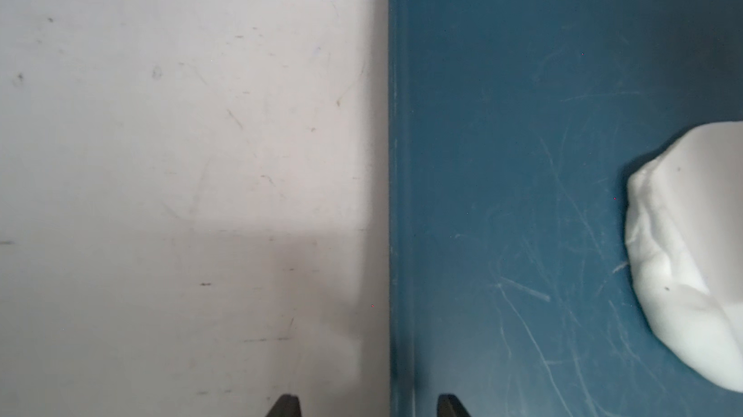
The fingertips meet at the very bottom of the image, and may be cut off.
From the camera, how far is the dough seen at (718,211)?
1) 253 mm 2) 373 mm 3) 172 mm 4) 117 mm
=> 4
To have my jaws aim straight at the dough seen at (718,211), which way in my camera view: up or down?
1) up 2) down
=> 1
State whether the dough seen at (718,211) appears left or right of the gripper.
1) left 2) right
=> 2
